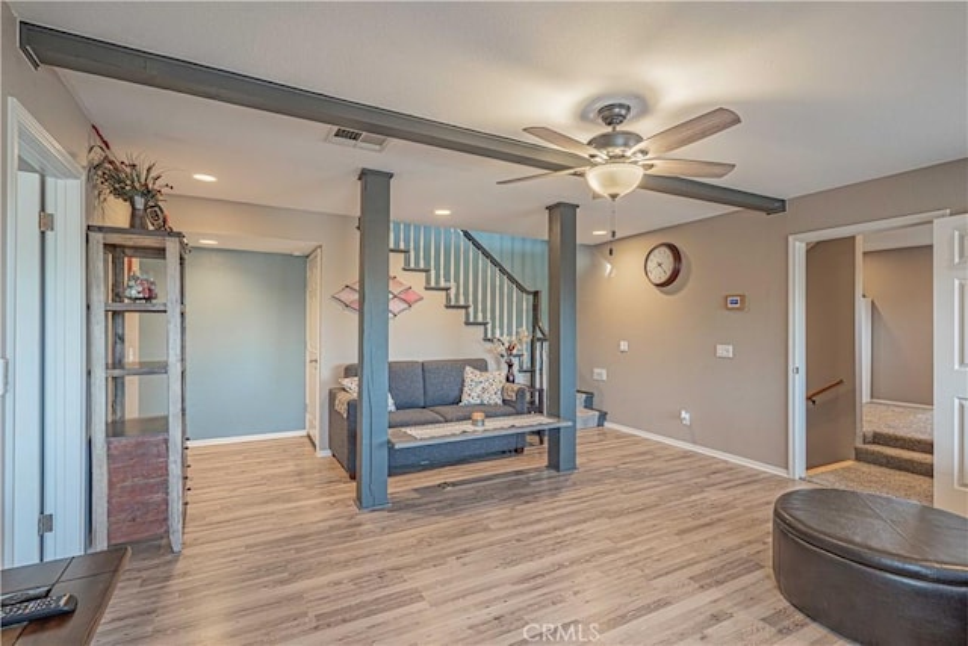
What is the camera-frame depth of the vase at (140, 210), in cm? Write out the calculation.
Edge pixels: (138, 195), (138, 229)
Physical span across the line of sight ≈ 20.9 cm
Span in the image = 229 − 195 = 34 px
Focal length ≈ 470 px
Depth = focal length × physical span / span in the image = 470 × 20.9 / 34 = 288.9 cm
